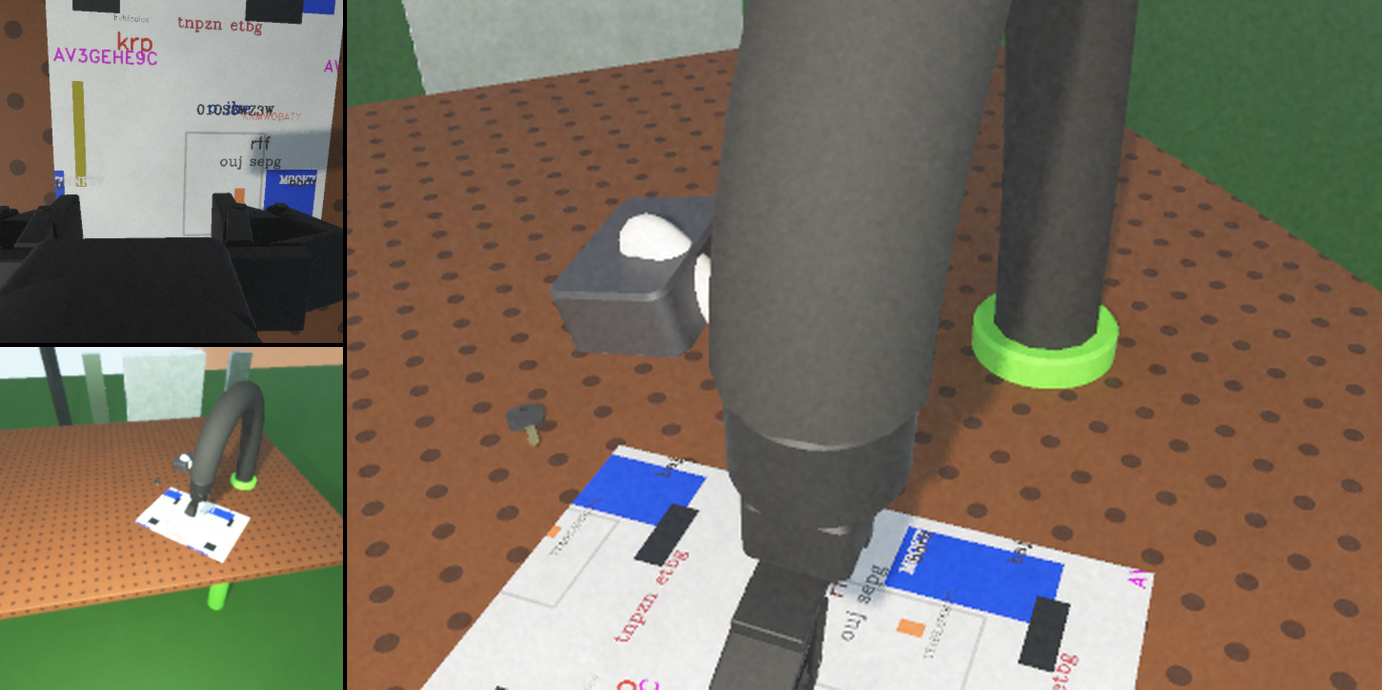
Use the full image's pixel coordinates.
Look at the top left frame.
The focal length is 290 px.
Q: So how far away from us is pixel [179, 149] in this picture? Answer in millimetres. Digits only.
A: 218
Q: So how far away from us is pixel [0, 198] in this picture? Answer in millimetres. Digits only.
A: 209
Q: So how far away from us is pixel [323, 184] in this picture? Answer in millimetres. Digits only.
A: 238
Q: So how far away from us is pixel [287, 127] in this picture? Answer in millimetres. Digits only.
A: 226
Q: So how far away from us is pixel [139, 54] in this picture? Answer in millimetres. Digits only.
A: 203
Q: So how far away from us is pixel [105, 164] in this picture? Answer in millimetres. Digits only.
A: 213
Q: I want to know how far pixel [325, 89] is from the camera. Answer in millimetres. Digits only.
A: 224
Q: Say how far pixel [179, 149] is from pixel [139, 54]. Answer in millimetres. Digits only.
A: 72
